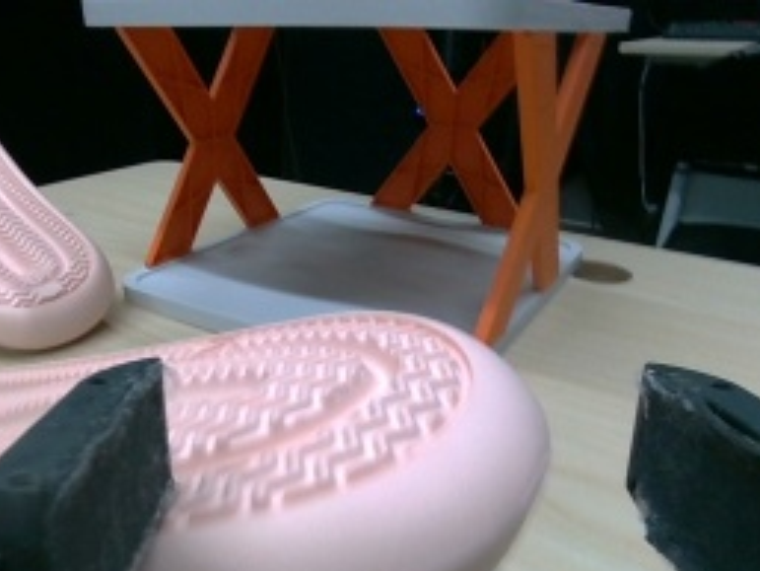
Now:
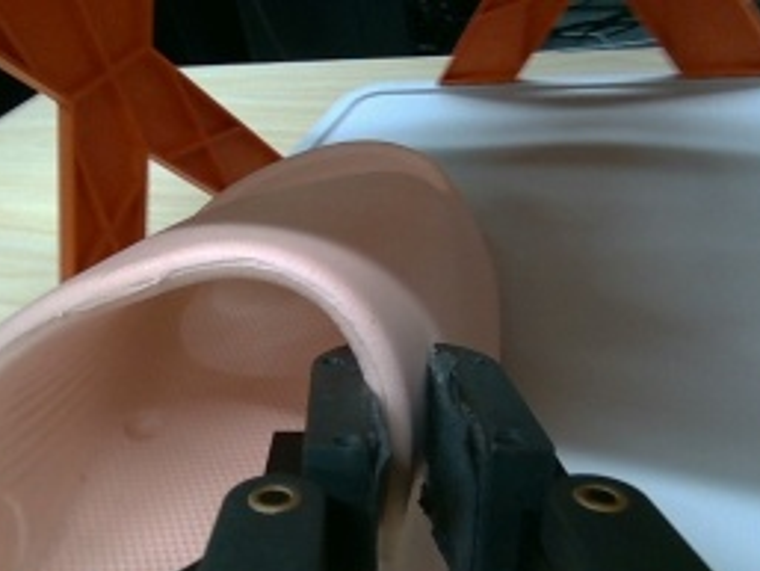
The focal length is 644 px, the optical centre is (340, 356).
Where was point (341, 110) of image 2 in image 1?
[315, 205]
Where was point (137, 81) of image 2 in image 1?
[223, 147]
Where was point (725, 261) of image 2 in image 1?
[449, 277]
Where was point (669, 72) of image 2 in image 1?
[480, 224]
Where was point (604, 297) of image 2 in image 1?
[395, 278]
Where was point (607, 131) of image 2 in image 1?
[436, 236]
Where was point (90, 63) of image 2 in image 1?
[208, 133]
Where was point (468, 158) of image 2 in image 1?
[367, 232]
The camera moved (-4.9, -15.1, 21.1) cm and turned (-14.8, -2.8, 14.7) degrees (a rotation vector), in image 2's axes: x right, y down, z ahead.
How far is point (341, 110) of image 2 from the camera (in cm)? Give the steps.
In image 1: (315, 205)
Lens distortion: small
With the camera's turn undone = (315, 205) rotated by (14.8, 2.8, -14.7) degrees = (281, 25)
Shift in y = 25 - 110 = -85 px
Pixels from centre = 25 - 356 = -331 px
Depth = (focal length · move down - pixels from centre · move ahead) / shift = (644 · (-15.1) - (-331) · 21.1) / (-85) = (-9724.4 - (-6984.1)) / (-85) = -2740.3 / (-85) = 32.2 cm
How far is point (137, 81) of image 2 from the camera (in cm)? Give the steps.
In image 1: (223, 147)
Lens distortion: small
With the camera's turn undone = (223, 147) rotated by (14.8, 2.8, -14.7) degrees = (166, -14)
Shift in y = -14 - 81 = -95 px
Pixels from centre = -14 - 356 = -370 px
Depth = (focal length · move down - pixels from centre · move ahead) / shift = (644 · (-15.1) - (-370) · 21.1) / (-95) = (-9724.4 - (-7807)) / (-95) = -1917.4 / (-95) = 20.2 cm
